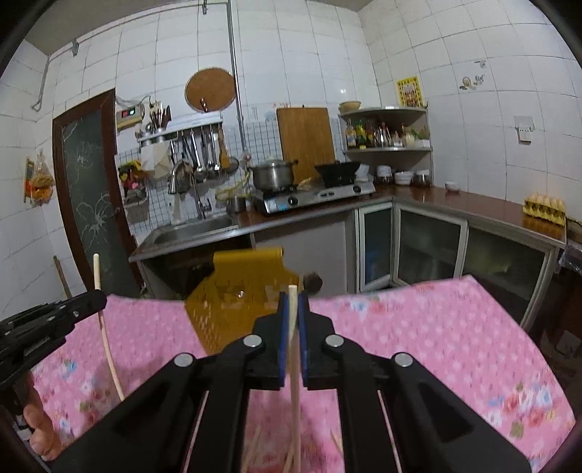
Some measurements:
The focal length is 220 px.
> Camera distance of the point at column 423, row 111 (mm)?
The depth of the point at column 423, row 111 is 1322 millimetres.
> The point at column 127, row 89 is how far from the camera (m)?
The distance from the camera to the point at column 127, row 89 is 1.005 metres.
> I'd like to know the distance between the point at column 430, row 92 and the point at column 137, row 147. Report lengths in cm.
From the point at column 430, row 92 to the point at column 137, row 147 it is 221.2 centimetres.
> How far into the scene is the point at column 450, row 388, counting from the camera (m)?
The estimated depth of the point at column 450, row 388 from the camera is 0.190 metres.
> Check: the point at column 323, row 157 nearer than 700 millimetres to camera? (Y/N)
N.
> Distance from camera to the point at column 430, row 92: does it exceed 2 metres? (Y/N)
N.
